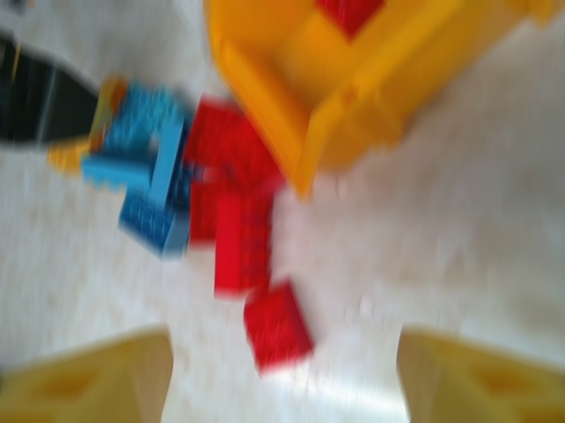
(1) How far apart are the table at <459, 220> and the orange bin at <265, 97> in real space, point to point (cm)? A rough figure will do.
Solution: 12
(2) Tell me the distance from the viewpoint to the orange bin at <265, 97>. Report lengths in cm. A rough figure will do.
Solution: 20
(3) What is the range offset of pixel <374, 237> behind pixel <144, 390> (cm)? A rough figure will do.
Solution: 12
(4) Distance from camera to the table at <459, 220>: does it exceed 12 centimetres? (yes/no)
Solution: Yes
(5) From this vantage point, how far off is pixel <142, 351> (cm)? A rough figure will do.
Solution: 8
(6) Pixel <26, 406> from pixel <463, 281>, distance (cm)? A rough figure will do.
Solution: 18
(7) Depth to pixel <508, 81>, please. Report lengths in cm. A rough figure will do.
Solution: 17
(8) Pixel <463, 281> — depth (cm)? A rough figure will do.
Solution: 18
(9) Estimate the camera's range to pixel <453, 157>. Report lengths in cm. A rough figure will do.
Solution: 18
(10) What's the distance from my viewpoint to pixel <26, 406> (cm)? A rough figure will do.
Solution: 6
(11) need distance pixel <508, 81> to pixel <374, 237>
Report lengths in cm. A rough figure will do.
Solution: 10
